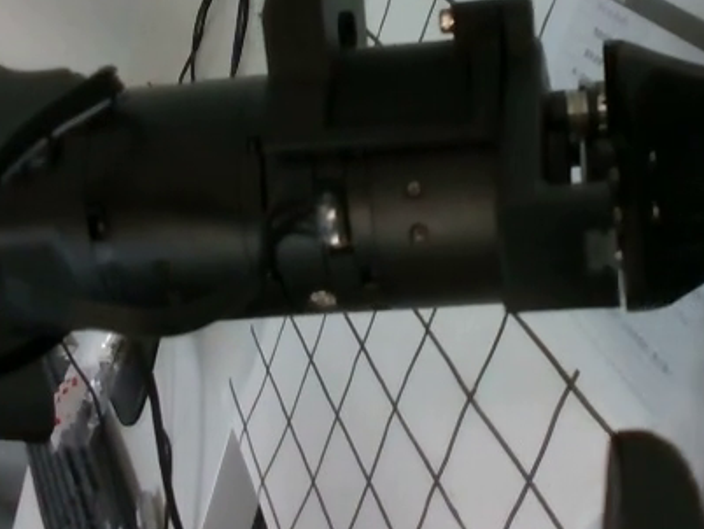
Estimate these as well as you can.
Query: From where this photo was taken, how far away is the spot at (524, 398)? Measure in inches. Leave out the unit.
Result: 14.7
Query: How far is the spot at (528, 202) from me, looking through this camera? Measure in inches. Leave out the unit.
Result: 7.6
Query: distance from camera to the spot at (422, 141)? Measure in inches. Leave out the unit.
Result: 8.4
Query: What is the distance between the camera and the spot at (335, 121)? Measure in inches. Leave out the unit.
Result: 8.7
Query: Depth reading at the spot at (149, 207)? Measure in inches. Leave out the unit.
Result: 9.3
